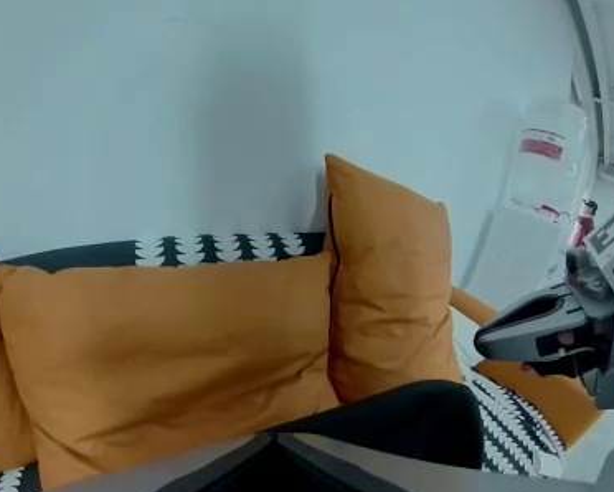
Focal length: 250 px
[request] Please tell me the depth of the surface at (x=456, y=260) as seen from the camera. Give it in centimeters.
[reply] 94.3
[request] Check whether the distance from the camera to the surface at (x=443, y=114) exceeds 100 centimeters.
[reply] Nope
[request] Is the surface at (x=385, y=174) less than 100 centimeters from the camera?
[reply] Yep
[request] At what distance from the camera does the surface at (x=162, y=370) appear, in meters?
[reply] 0.236
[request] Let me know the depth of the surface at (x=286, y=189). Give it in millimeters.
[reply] 505
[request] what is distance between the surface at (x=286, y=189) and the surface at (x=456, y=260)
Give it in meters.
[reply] 0.778
